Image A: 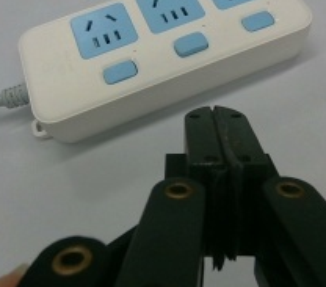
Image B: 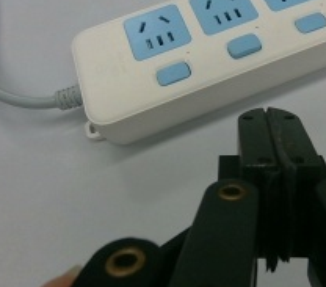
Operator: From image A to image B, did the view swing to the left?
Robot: yes
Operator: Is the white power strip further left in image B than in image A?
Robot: no
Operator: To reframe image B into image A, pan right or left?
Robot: right
